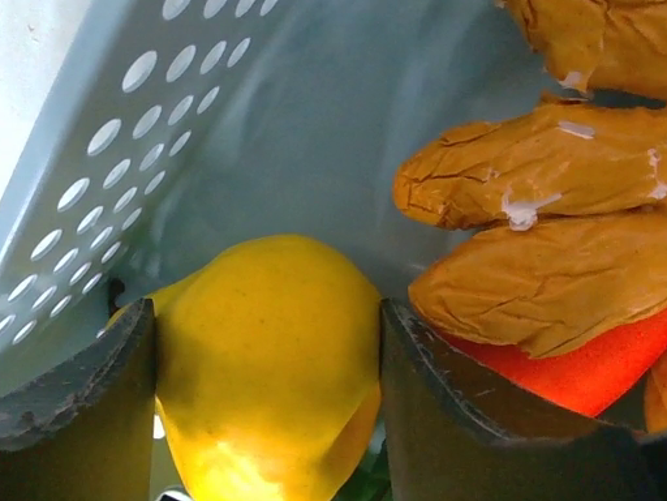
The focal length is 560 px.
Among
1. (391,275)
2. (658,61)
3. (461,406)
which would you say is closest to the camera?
(461,406)

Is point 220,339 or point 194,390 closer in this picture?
point 194,390

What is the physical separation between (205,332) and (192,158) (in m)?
0.076

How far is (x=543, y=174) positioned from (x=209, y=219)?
0.106m

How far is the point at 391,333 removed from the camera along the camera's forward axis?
0.119 metres

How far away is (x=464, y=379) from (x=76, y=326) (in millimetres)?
137

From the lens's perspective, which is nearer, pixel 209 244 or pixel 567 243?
pixel 567 243

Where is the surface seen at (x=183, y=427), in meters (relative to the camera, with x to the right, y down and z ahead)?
(-0.019, 0.023, 0.070)

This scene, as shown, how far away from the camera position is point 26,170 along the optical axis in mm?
93

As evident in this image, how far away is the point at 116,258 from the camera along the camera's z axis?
0.588 ft

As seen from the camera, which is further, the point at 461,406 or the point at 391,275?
the point at 391,275

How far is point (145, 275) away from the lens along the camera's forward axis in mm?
193

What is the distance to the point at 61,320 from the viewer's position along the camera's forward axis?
0.167 m

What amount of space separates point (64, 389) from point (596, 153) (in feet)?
0.333

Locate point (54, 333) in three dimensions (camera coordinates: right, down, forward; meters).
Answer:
(-0.087, 0.026, 0.166)

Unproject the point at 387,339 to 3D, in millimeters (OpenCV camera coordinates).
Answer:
(11, 19, 121)

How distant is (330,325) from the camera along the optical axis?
4.98 inches

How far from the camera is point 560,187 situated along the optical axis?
113 millimetres

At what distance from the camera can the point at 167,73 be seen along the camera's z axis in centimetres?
10.6

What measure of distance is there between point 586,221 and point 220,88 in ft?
0.304

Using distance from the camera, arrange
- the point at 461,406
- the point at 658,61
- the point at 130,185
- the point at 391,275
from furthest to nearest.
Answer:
the point at 391,275 > the point at 130,185 > the point at 658,61 > the point at 461,406

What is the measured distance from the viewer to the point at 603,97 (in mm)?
119

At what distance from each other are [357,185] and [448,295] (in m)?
0.057
